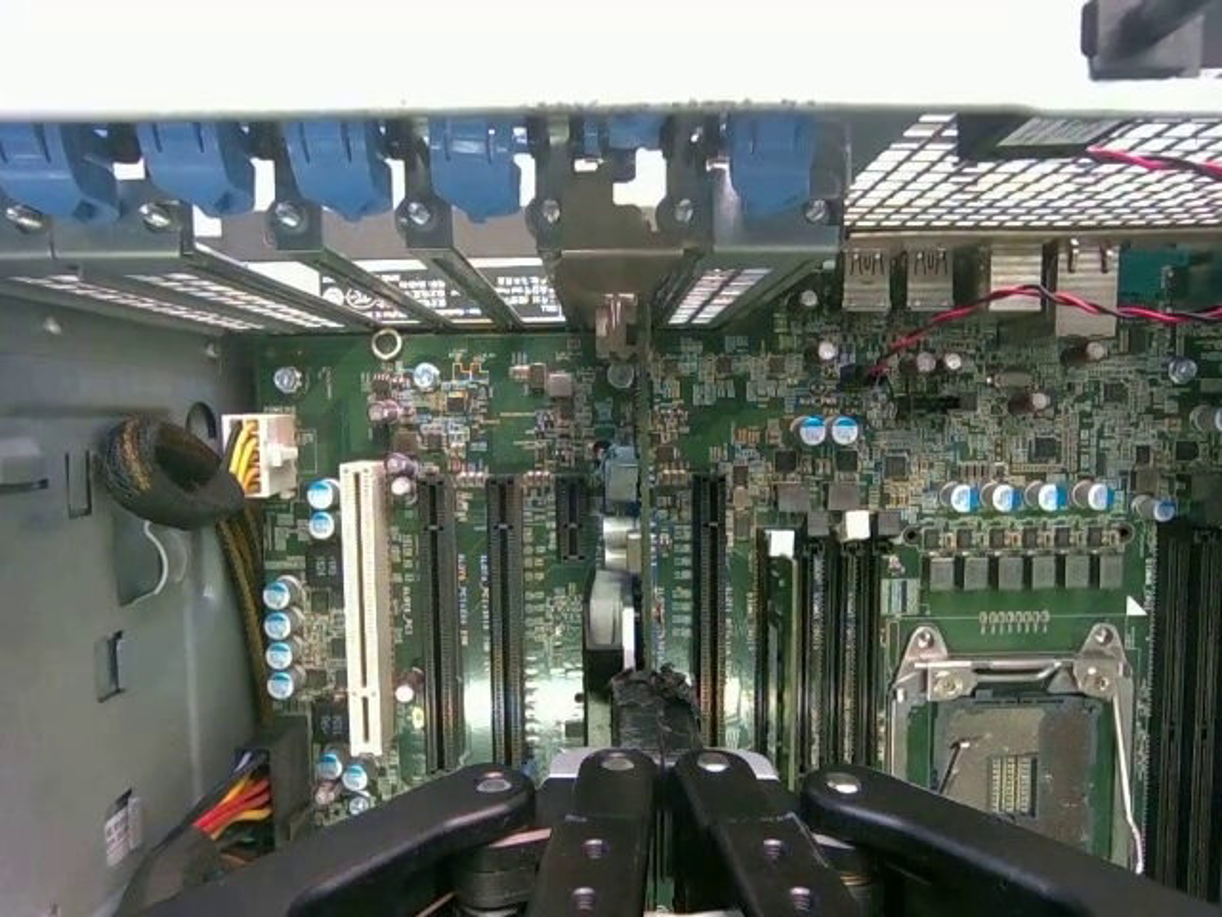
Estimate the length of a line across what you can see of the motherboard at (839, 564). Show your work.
Real size ≈ 27.5 cm
Edge pixels: (265, 535), (1158, 581)
Size in pixels = √((1158 - 265)² + (581 - 535)²) = 894 px
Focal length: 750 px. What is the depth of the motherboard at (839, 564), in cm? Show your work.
Distance = focal length × real size / size in pixels = 750 × 27.5 / 894 = 23.1 cm
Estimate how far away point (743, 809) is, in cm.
8.7
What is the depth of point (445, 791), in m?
0.09
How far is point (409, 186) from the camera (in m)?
0.11
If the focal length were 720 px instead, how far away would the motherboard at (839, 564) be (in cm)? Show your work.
Distance = focal length × real size / size in pixels = 720 × 27.5 / 894 = 22.1 cm
